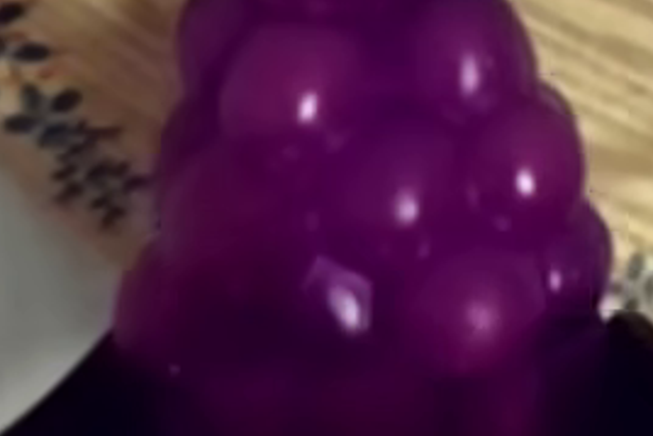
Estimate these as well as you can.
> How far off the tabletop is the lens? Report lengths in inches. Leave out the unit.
9.1
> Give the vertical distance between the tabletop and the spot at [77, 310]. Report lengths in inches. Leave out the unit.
0.0
